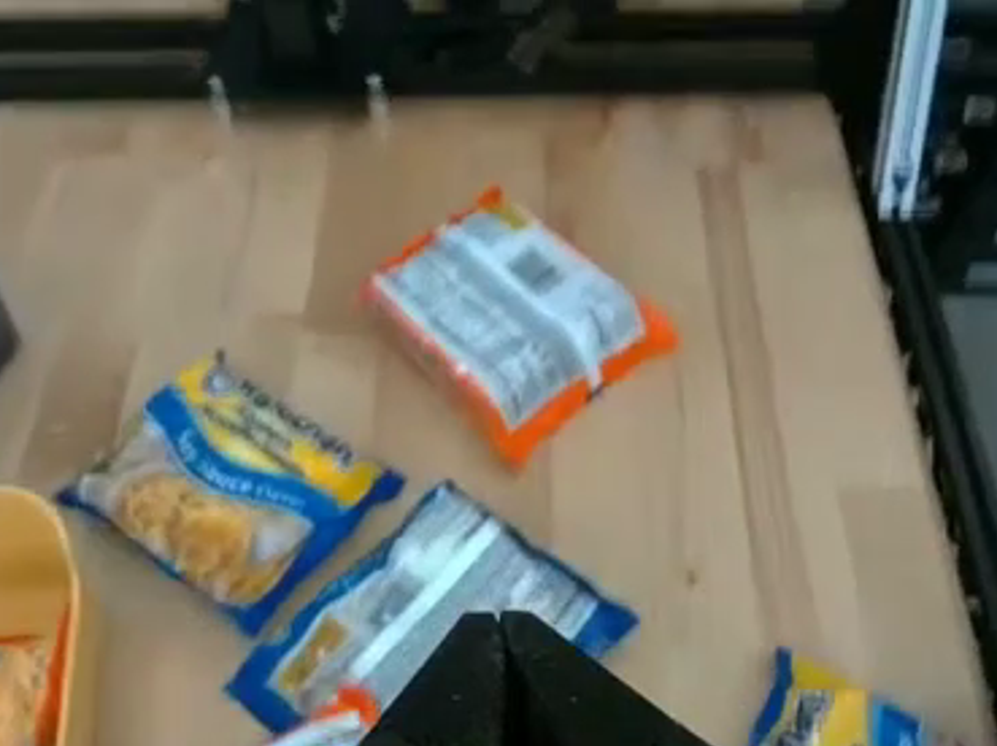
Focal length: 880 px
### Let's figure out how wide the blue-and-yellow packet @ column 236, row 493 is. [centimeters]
12.1 centimeters wide.

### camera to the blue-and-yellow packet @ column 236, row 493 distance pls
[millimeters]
421 millimeters from the camera.

